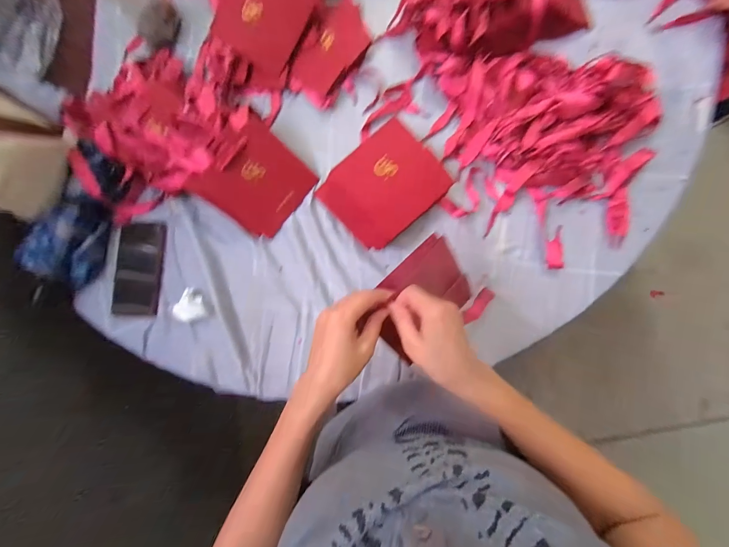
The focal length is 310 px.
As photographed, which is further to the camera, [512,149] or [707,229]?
[707,229]

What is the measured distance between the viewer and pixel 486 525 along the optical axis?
0.207 meters

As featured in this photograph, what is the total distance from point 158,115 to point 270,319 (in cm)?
37.8

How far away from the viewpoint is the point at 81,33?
25.12 inches

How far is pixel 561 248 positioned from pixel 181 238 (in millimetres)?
626

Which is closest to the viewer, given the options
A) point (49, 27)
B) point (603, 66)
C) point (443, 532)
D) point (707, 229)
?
point (443, 532)

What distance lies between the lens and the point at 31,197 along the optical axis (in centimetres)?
49.3

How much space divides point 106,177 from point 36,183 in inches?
3.70

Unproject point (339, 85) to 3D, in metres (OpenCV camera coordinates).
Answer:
(-0.044, -0.339, 0.559)

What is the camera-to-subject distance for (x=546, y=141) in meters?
0.483

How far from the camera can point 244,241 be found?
53.0cm

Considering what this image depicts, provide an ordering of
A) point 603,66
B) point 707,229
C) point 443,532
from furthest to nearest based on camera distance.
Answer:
point 707,229
point 603,66
point 443,532

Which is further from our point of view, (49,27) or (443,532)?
(49,27)

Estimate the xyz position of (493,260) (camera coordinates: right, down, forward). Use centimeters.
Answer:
(20.9, -2.1, 50.3)

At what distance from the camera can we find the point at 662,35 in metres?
0.539

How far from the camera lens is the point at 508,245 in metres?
0.502

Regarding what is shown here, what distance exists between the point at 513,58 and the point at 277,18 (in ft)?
1.337

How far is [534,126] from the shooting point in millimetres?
484

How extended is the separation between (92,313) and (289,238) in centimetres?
35.1

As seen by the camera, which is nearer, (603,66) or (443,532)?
(443,532)

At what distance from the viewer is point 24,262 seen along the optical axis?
46.9 cm

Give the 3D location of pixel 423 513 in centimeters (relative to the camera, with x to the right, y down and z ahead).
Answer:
(4.2, 17.0, 21.9)

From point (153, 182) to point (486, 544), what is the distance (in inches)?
25.04
